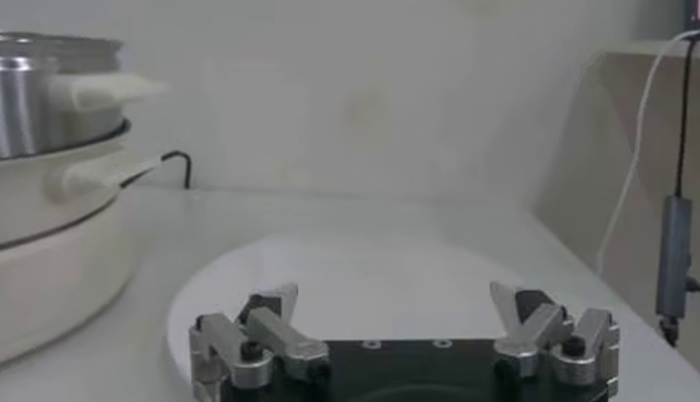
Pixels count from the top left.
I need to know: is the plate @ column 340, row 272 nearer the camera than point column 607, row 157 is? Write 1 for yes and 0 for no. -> 1
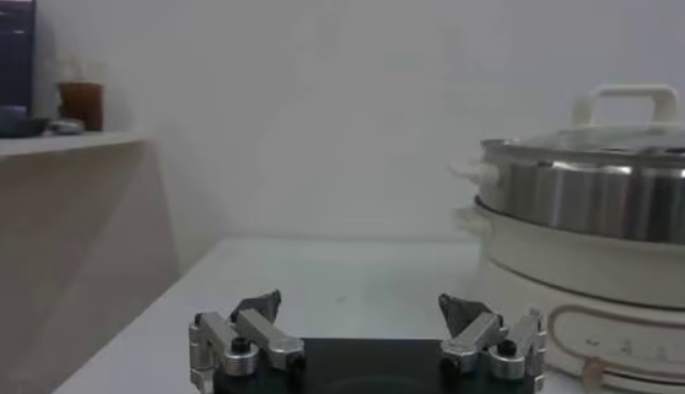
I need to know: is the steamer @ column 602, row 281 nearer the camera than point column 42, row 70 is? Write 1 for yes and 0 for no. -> 1
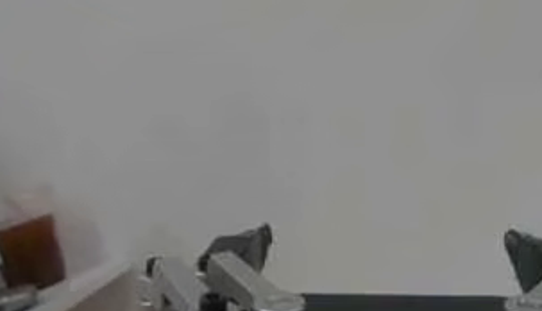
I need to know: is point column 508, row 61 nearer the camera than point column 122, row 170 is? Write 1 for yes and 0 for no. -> 1
